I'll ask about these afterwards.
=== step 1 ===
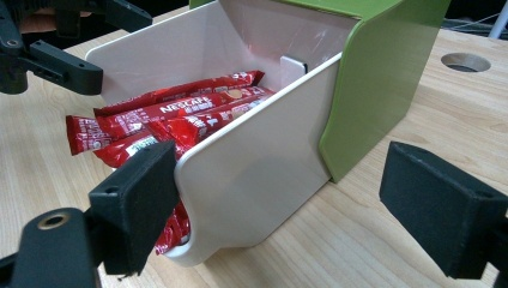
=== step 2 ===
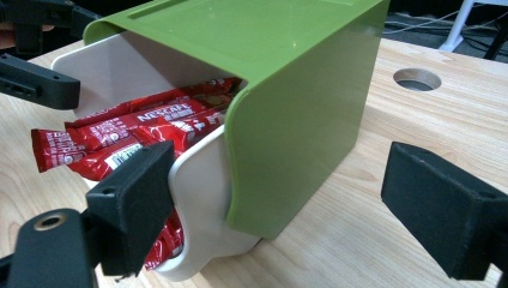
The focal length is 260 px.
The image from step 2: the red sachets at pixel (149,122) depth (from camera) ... 169 mm.
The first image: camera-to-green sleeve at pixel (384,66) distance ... 161 mm.
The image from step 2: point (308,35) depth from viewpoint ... 119 mm.
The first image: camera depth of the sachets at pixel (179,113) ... 183 mm.
